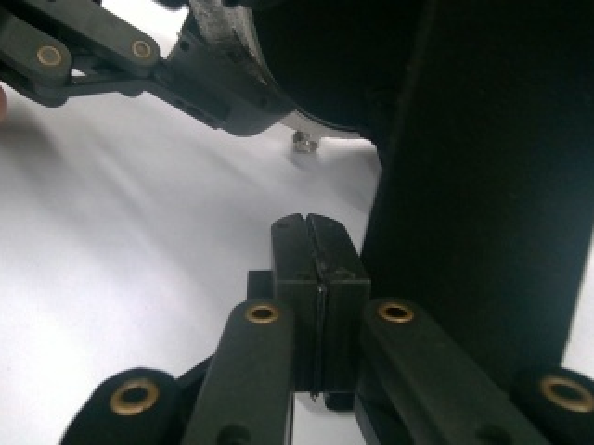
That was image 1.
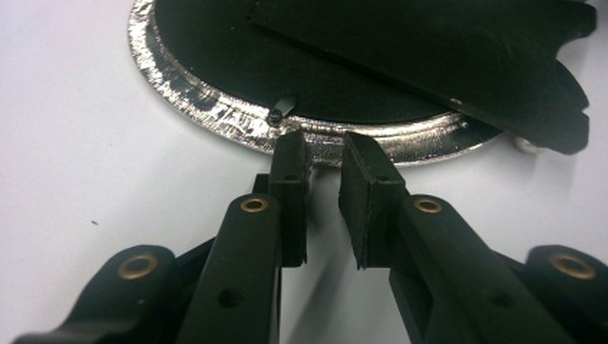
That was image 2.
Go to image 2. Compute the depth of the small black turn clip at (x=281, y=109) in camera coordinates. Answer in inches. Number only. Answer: 4.4
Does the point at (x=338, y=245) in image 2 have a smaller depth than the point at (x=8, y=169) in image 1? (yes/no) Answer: yes
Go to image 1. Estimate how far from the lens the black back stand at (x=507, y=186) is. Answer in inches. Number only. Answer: 3.2
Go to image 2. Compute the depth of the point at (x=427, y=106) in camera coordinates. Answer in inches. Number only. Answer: 4.3
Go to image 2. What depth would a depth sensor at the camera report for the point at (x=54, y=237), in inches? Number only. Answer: 4.2
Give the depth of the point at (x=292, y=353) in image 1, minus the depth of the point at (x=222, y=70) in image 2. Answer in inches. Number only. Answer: -2.7
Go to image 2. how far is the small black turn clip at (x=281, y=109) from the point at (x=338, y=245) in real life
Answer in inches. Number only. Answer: 2.0
